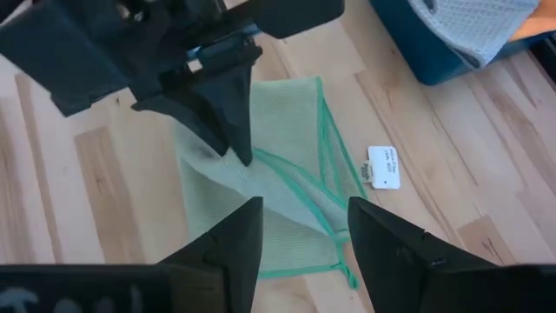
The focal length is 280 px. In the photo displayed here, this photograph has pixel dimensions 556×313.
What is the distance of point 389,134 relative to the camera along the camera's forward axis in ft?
1.090

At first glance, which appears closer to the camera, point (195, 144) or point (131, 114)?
point (195, 144)

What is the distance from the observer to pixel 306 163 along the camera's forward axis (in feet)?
1.010

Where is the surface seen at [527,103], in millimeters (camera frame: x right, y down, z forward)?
(318, -71, 356)

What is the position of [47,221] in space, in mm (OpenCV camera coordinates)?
(-240, 64, 284)

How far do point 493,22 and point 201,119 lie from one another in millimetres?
326

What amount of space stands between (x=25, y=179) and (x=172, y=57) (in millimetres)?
265

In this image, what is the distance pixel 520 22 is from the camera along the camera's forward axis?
0.964 ft

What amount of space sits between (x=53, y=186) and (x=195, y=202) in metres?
0.152

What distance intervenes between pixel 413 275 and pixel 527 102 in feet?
1.389

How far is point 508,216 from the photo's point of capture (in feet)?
1.032

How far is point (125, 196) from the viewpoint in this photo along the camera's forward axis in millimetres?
295

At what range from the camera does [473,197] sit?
318mm

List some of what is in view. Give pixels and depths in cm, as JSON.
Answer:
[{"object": "white tag", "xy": [382, 168], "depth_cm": 31.9}]

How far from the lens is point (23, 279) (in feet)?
0.112

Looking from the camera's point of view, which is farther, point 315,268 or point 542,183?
point 542,183

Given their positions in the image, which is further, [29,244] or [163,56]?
[29,244]

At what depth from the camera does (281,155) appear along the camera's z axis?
30.8cm
